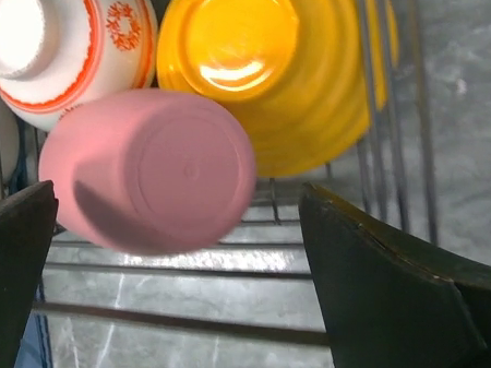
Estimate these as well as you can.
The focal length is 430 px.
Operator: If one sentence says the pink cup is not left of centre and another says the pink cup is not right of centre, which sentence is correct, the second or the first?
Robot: The second.
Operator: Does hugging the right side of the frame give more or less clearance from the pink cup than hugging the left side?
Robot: More.
